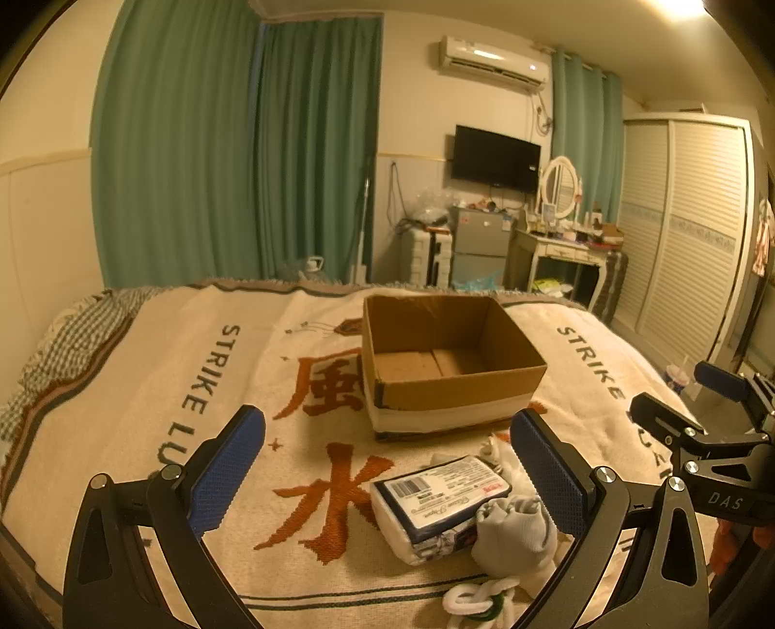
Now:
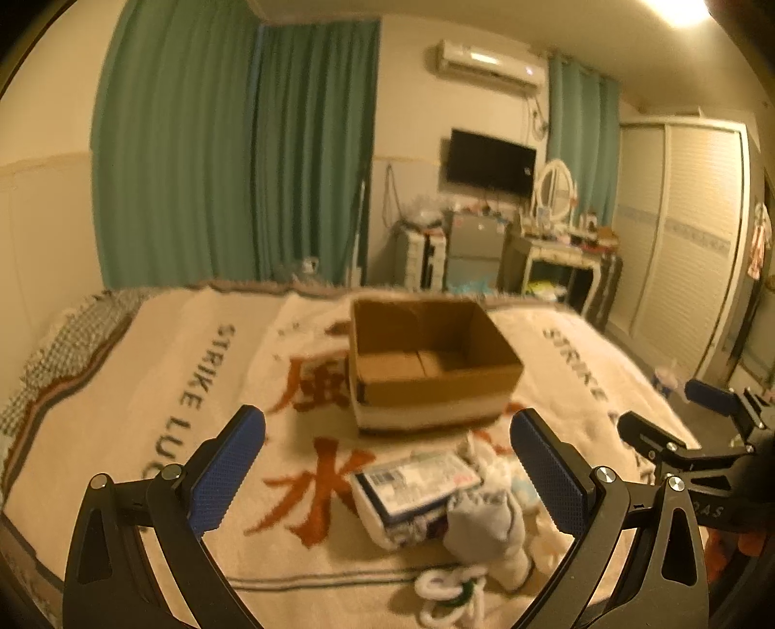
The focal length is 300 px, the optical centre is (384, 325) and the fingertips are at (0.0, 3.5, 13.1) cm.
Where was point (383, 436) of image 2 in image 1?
[401, 440]
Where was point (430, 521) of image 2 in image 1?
[459, 533]
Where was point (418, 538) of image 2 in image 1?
[445, 551]
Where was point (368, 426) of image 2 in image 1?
[385, 429]
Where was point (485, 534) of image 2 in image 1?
[520, 545]
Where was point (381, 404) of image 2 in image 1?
[400, 407]
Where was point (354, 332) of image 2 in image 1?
[369, 330]
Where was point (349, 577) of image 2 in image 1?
[372, 594]
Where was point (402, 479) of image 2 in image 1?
[426, 487]
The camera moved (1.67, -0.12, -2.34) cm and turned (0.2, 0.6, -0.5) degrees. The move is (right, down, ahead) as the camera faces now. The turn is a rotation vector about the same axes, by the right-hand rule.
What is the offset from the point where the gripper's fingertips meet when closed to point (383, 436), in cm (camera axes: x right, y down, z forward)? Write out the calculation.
Same point in image 1: (401, 440)
Lens distortion: small
Corrected for the turn = (401, 440) rotated by (-0.2, -0.6, 0.5) degrees = (397, 441)
Parallax in x = 397 − 383 = 14 px
Pixels from centre = 397 − 384 = 13 px
Depth = (focal length × move right − pixels from centre × move ahead) / parallax = (300 × 1.67 − 13 × (-2.34)) / 14 = (501 − (-30.42)) / 14 = 531.42 / 14 = 38.0 cm
Right of the camera ≈ -0.1 cm
Down from the camera ≈ 14.7 cm
From the fingertips = (right, down, depth) − fingertips = (-0.1, 14.7, 38.0) − (0.0, 3.5, 13.1) = (-0.1, 11.2, 24.9) cm
Would the fingertips close on that exact spot? no
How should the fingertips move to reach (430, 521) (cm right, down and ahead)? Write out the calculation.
Same point in image 1: (459, 533)
Lens distortion: too large to triangulate
Depth by eye ≈ 21.8 cm
Right of the camera ≈ 4.0 cm
Down from the camera ≈ 17.1 cm
From the fingertips = (right, down, depth) − fingertips = (4.0, 17.1, 21.8) − (0.0, 3.5, 13.1) = (4.0, 13.6, 8.7) cm
Would the fingertips close on that exact spot? no
